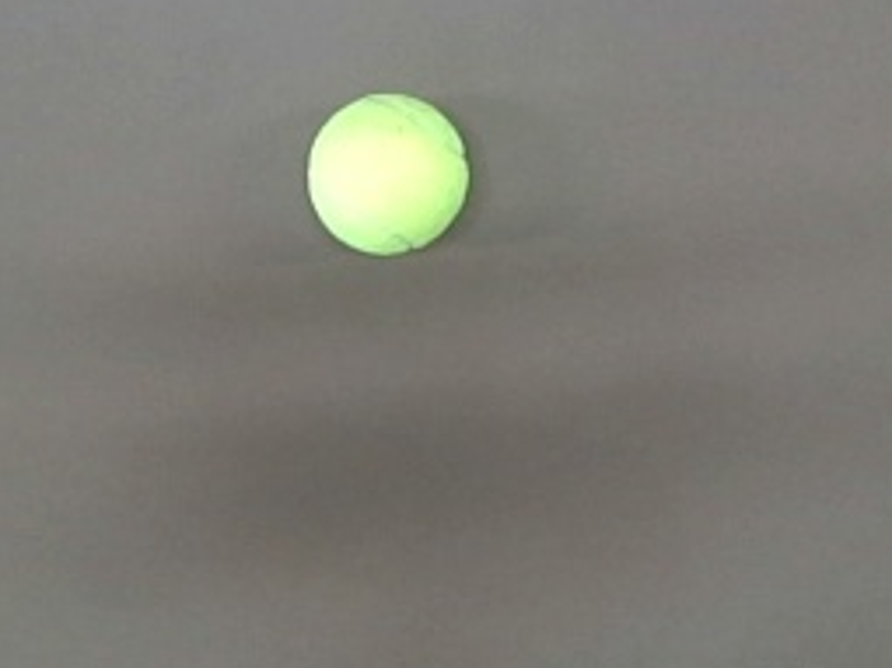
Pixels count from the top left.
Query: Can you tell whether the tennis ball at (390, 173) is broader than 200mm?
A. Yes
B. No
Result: B
